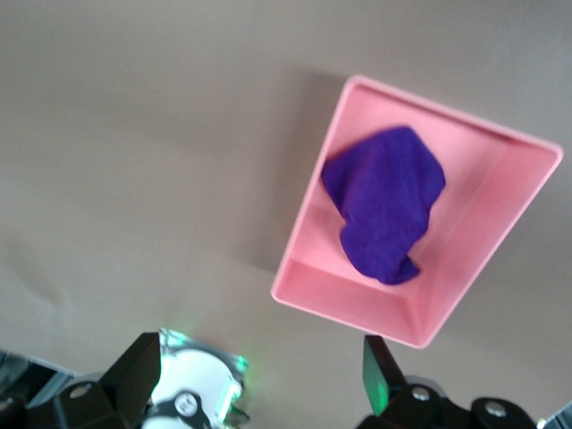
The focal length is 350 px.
The distance between the lens and the cloth is 0.495 m.
The width of the cloth is 0.145 m.
Along the camera's viewing axis, the bin is 0.472 m out.
